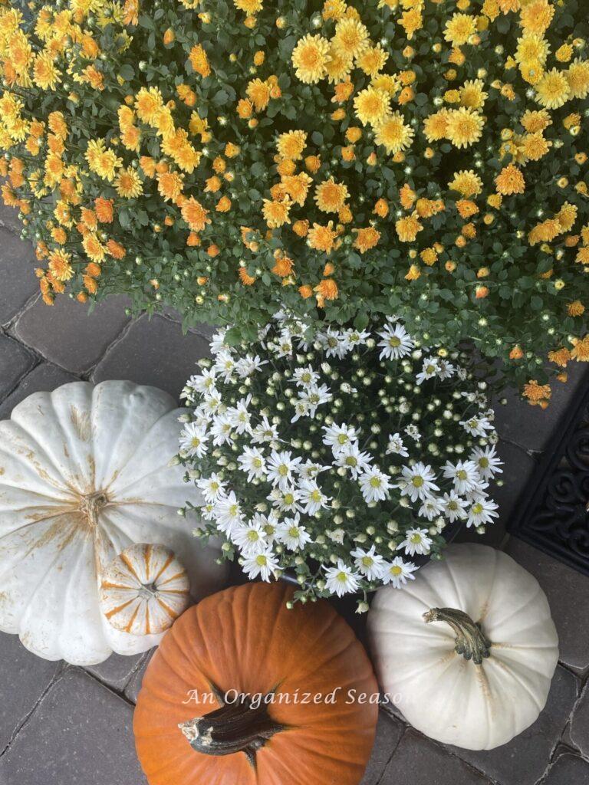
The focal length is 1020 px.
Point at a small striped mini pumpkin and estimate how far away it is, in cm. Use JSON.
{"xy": [144, 589], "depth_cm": 105.5}
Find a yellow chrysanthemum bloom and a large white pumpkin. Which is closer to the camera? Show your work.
Yellow chrysanthemum bloom: at (311, 58), depth ≈ 91.5 cm
Large white pumpkin: at (465, 648), depth ≈ 102.2 cm
Compare the depths: 91.5 < 102.2
Answer: yellow chrysanthemum bloom
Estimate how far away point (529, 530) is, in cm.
121.2
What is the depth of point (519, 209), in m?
0.97
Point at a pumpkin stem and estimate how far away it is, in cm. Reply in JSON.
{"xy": [232, 728], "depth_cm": 96.7}
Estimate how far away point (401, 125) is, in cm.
92.5
